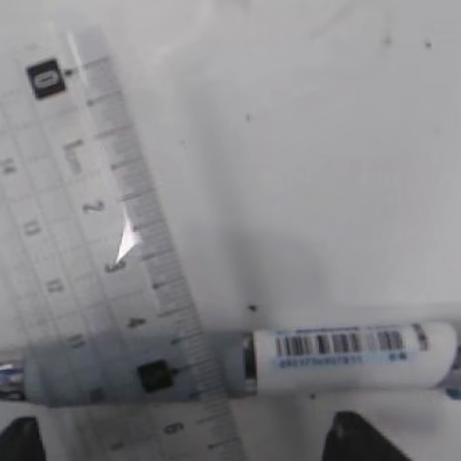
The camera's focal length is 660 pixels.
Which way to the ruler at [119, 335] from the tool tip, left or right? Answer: My answer: left.
